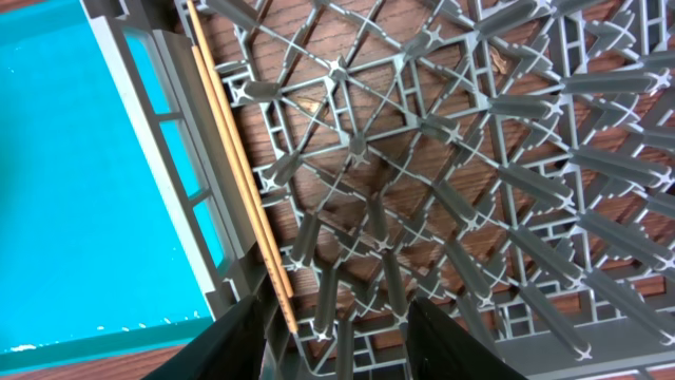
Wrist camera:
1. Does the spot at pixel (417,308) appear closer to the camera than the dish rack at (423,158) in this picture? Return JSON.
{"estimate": true}
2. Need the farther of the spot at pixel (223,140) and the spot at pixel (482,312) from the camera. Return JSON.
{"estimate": "spot at pixel (482,312)"}
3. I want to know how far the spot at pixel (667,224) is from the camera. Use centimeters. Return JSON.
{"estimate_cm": 27}
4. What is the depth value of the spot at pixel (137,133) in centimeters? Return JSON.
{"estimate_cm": 18}
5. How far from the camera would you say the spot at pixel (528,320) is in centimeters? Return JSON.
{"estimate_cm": 30}
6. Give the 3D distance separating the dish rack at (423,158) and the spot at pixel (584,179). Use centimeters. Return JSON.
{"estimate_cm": 13}
